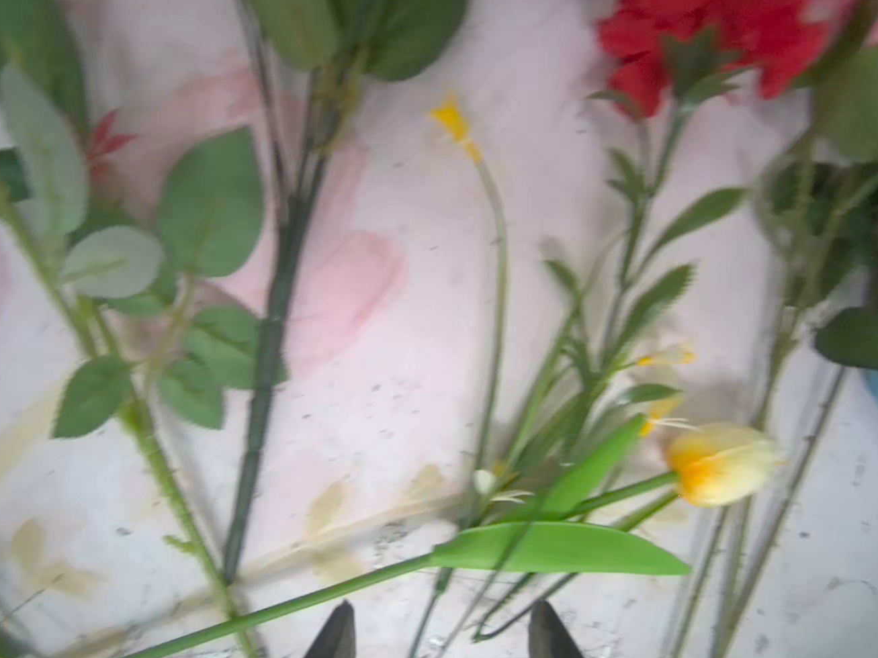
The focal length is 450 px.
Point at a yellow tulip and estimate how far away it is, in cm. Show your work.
Position in the image: (721, 464)
Endpoints: (670, 469), (778, 458)
Apparent span = √((778 − 670)² + (469 − 458)²) = 109 px
Real span ≈ 4.7 cm
Distance = focal length × real span / apparent span = 450 × 4.7 / 109 = 19.4 cm
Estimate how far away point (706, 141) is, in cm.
21.0
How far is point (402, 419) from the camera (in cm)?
20.0
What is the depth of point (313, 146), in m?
0.166
